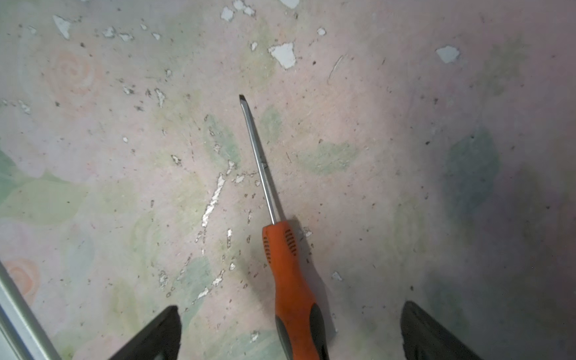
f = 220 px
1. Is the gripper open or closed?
The gripper is open.
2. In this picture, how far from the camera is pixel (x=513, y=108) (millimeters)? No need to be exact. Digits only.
130
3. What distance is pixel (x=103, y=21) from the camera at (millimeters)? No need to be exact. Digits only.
140
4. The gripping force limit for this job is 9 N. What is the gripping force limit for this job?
9 N
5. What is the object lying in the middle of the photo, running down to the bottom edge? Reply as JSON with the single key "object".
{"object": "screwdriver"}
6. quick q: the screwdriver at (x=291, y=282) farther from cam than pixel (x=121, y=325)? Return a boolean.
False
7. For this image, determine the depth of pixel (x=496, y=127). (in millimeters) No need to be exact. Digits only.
130
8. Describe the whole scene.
A screwdriver with an orange and black handle lies on a worn, pale surface with a faded leaf and flower pattern. The surface has many chips and scratches, and part of a light-coloured, straight-edged object shows in the lower left corner. Two dark gripper fingers are visible at the bottom of the photo.
